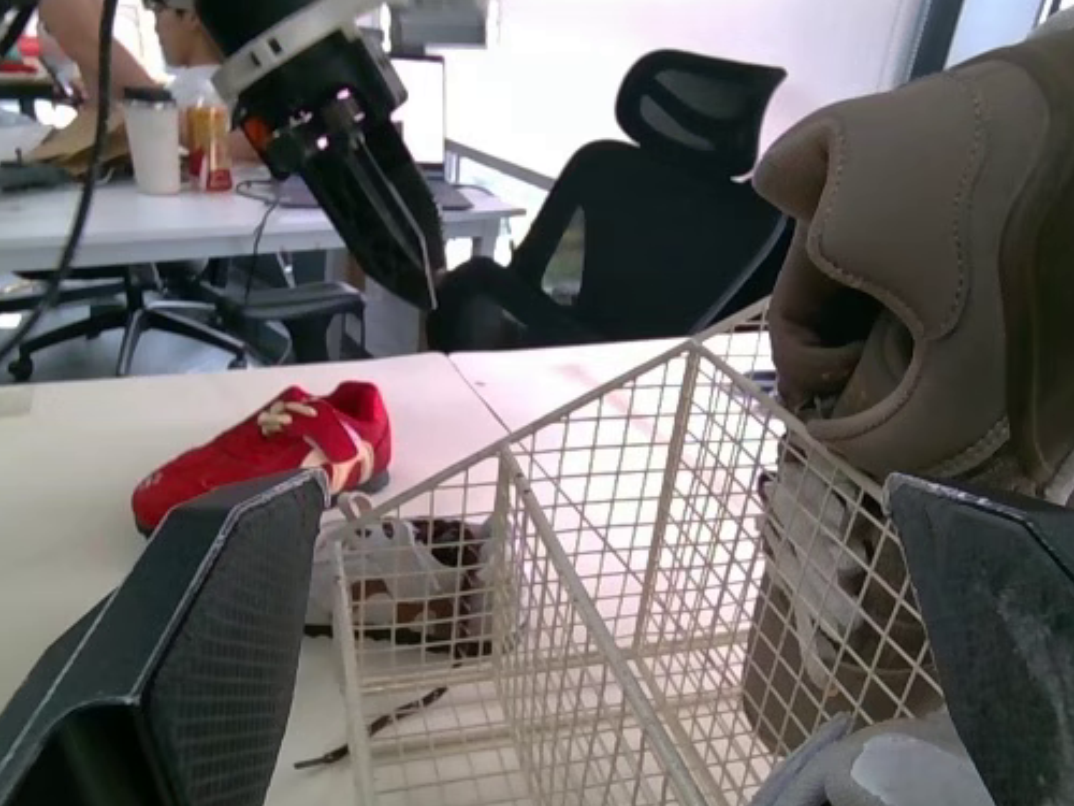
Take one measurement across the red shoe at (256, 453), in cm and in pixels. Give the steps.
True span ≈ 14.4 cm
Edges: (152, 473), (388, 428)
Apparent span = √((388 - 152)² + (473 - 428)²) = 240 px
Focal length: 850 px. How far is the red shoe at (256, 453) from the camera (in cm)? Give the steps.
Depth = focal length · true span / apparent span = 850 · 14.4 / 240 = 51.0 cm
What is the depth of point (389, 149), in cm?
34.2
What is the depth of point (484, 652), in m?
0.42
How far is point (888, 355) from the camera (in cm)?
21.4
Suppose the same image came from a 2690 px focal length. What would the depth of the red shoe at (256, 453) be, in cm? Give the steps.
Depth = focal length · true span / apparent span = 2690 · 14.4 / 240 = 161.4 cm
